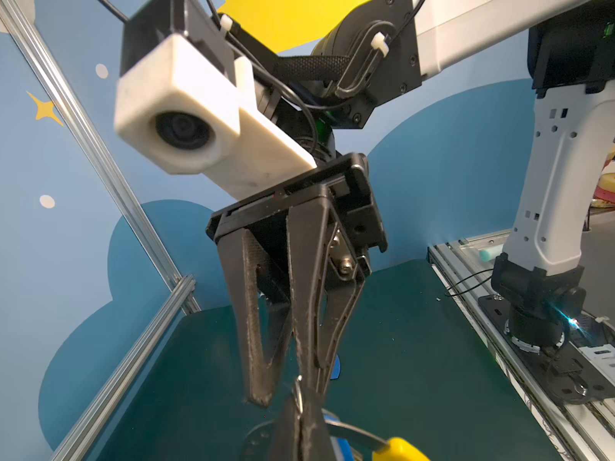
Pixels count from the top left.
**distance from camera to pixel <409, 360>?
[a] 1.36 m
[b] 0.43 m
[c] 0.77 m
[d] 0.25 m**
[b] 0.43 m

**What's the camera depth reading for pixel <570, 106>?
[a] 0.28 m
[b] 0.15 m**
[a] 0.28 m

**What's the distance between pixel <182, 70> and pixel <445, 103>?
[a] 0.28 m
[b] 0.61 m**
[b] 0.61 m

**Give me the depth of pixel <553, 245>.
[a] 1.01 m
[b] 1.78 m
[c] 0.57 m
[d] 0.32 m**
[d] 0.32 m

